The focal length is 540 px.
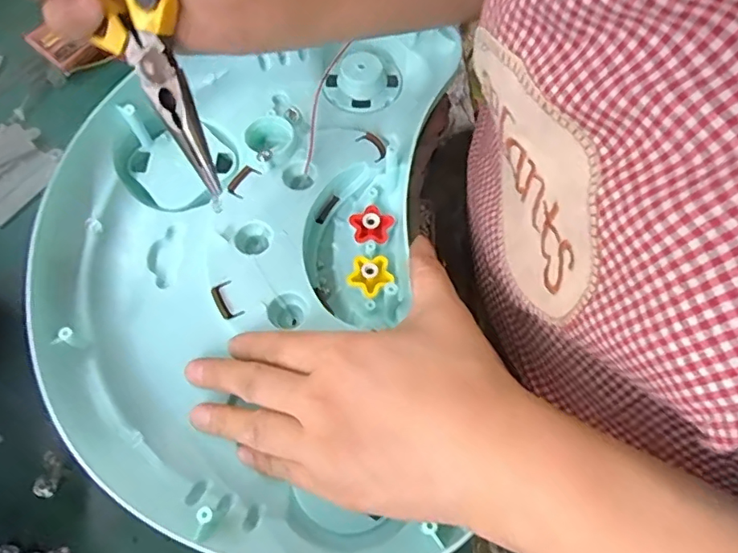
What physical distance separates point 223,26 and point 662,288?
201mm

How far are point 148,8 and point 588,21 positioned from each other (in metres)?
0.172

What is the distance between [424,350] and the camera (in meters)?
0.223

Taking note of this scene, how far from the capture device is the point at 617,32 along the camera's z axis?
0.526 ft

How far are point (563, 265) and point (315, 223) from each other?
0.558 ft

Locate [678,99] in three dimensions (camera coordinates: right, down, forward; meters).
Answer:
(0.083, -0.048, 0.146)

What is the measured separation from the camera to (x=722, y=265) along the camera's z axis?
0.139 metres

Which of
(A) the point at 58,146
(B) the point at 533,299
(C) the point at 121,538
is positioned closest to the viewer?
(B) the point at 533,299

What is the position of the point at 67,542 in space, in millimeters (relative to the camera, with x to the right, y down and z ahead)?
(-158, 140, 286)

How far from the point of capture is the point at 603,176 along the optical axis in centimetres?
17.8

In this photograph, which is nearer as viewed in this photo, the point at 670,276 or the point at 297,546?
the point at 670,276

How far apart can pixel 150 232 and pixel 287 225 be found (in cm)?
8.1

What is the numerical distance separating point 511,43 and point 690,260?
0.339ft

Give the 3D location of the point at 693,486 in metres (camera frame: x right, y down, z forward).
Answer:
(0.106, 0.069, 0.177)

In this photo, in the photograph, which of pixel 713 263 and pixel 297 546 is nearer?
pixel 713 263

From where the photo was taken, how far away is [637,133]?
0.163m

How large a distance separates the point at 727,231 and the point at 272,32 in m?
0.202

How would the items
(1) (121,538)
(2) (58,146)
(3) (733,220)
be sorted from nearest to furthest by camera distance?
(3) (733,220) < (1) (121,538) < (2) (58,146)

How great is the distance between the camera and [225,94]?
0.357 meters

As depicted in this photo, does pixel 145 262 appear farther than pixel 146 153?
No

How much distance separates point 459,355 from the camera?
0.220 metres

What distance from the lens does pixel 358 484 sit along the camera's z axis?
214 millimetres

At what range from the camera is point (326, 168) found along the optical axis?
1.090 ft
